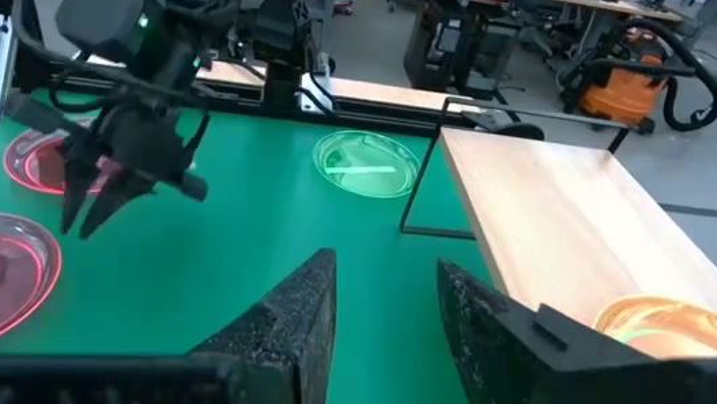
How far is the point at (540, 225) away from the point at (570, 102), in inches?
Roughly 110.4in.
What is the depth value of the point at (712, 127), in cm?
Roughly 327.6cm.
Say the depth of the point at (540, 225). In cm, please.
Roughly 35.5cm.
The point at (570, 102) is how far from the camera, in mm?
Roughly 2811mm.
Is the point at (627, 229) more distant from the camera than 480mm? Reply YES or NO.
NO.
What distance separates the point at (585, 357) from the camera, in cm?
Roughly 5.9cm.
